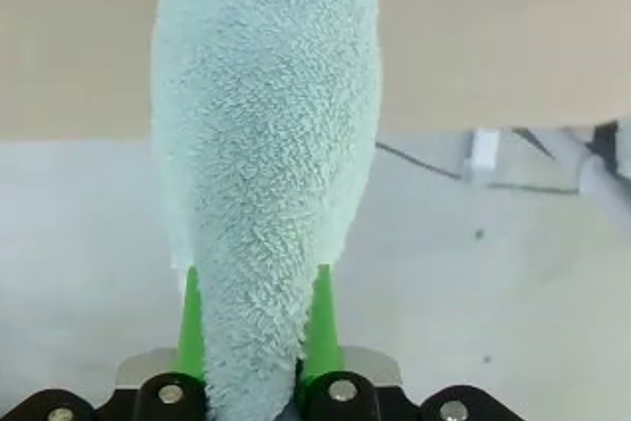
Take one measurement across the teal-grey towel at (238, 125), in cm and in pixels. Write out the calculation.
Physical size ≈ 4.6 cm
Opposite edges: (153, 125), (376, 125)
Size in pixels = 376 − 153 = 223 px
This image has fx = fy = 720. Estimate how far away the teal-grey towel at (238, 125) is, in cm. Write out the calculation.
Distance from the camera = focal length × physical size / size in pixels = 720 × 4.6 / 223 = 14.9 cm
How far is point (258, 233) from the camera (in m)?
0.130
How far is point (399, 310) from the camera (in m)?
1.686
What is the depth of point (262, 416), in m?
0.114
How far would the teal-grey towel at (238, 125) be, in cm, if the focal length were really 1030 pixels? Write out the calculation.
Distance from the camera = focal length × physical size / size in pixels = 1030 × 4.6 / 223 = 21.2 cm
